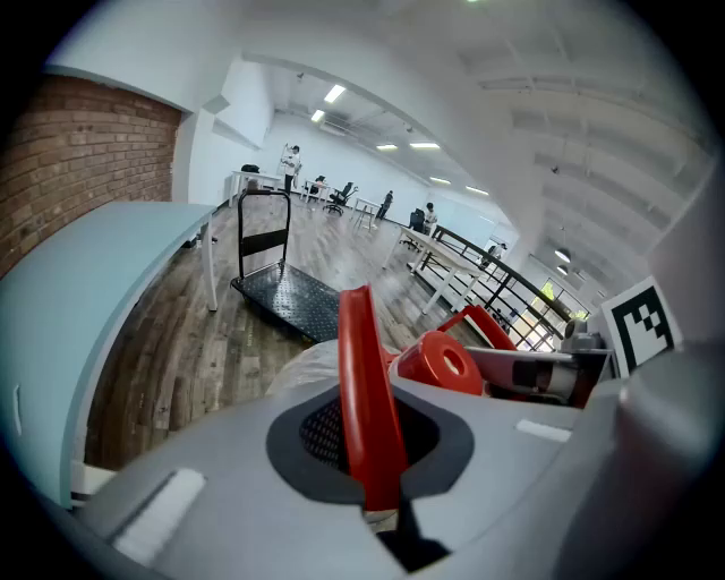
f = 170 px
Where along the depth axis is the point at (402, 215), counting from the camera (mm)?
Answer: 7257 millimeters
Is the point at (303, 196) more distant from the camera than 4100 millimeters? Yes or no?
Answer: yes
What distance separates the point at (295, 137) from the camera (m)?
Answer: 4.655 meters
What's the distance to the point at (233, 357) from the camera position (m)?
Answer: 0.845 meters
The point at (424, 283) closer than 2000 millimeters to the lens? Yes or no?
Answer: no
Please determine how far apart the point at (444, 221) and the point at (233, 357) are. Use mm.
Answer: 7819 millimeters
